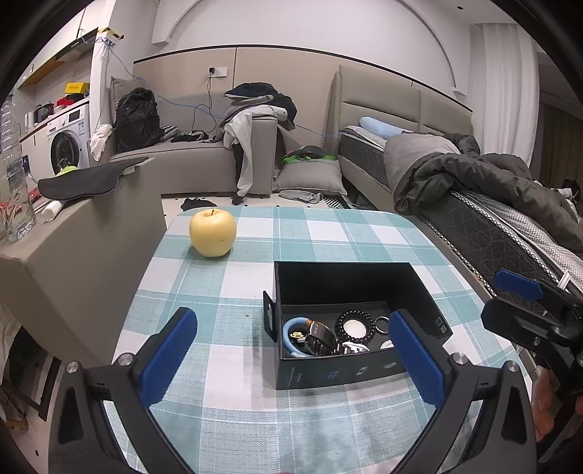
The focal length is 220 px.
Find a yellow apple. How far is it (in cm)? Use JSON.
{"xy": [213, 228], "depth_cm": 30.8}
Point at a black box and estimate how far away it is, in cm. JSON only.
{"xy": [319, 292], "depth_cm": 27.4}
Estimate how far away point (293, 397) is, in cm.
18.4
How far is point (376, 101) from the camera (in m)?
1.562
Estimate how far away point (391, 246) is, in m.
0.431
